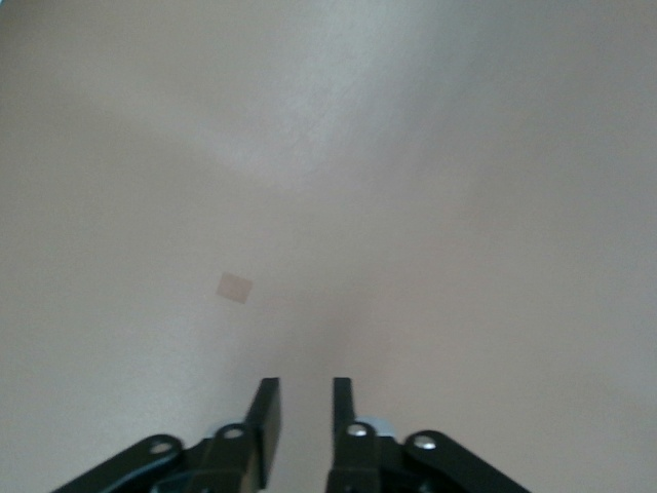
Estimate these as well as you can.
Distance of point (358, 341) from the lens (centimeters)? Number only.
39.6

Compute the depth of point (330, 195) in camera coordinates. Report lengths in centimeters. Number only.
37.8

Can you tell if point (454, 261) is more than 30 cm away from the camera?
Yes

